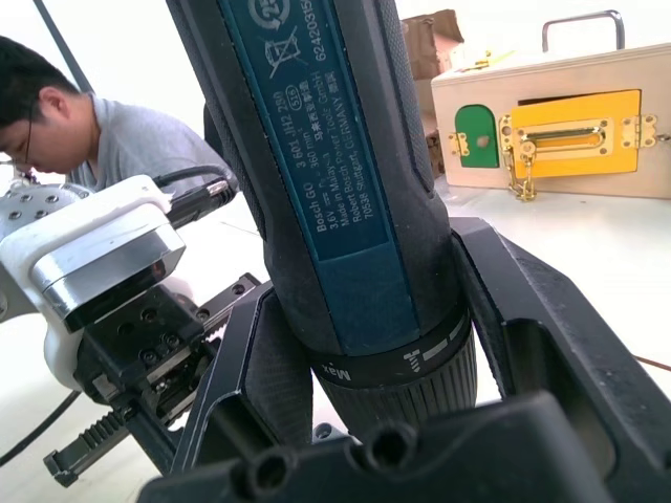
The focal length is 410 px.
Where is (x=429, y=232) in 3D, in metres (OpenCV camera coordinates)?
(0.016, -0.003, 0.070)

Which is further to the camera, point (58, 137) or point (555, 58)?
point (58, 137)

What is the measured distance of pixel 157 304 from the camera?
0.482 ft

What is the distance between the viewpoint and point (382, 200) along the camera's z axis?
0.212 ft

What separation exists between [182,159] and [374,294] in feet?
2.754

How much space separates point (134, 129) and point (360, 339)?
89.0 cm

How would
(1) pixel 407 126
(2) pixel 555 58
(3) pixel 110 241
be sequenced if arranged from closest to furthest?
(1) pixel 407 126
(3) pixel 110 241
(2) pixel 555 58

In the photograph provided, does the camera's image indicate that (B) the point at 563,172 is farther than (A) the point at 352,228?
Yes

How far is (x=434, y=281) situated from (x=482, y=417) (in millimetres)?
28

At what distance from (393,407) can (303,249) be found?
0.118 ft

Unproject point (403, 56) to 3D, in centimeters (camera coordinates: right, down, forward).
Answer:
(1.0, -2.9, 6.3)

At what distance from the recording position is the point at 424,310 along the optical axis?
72 millimetres

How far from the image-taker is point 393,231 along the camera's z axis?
67 mm

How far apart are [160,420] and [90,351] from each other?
3.3cm

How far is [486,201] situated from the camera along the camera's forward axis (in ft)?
1.438

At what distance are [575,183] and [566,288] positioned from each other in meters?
0.394

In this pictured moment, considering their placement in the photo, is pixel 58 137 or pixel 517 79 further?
pixel 58 137

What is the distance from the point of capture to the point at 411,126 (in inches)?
2.55

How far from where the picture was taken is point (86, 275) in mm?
122

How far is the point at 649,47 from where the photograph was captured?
31.5 cm

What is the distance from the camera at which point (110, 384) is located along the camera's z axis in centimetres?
13.9

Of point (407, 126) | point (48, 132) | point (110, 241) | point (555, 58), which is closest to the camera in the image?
point (407, 126)

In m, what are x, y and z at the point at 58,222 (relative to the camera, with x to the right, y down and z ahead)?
(-0.084, -0.007, 0.125)
